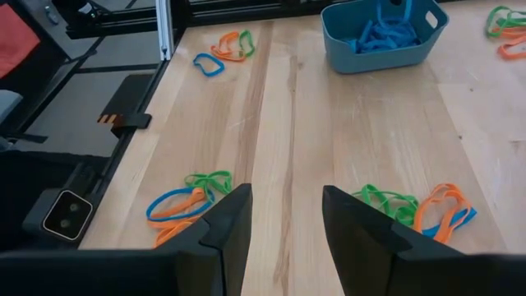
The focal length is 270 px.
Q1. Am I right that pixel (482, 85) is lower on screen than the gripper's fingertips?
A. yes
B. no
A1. B

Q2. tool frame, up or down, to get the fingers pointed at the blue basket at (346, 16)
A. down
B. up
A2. B

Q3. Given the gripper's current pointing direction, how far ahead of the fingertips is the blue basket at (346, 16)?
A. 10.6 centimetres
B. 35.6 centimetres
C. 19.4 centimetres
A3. B

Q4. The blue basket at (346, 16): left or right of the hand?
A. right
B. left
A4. A

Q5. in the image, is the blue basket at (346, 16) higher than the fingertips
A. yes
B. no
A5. A

